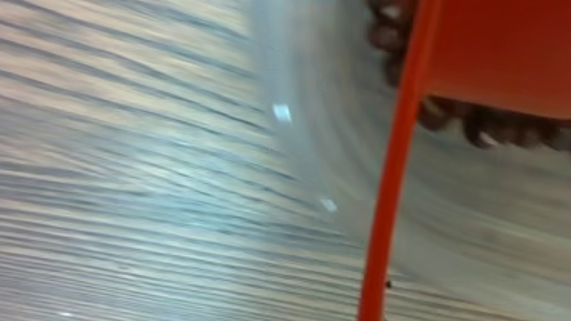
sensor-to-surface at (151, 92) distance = 14.4 cm
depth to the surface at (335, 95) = 13.5 cm
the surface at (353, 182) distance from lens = 14.7 cm
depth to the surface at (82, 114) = 15.1 cm
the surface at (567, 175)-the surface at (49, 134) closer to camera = The surface at (567, 175)
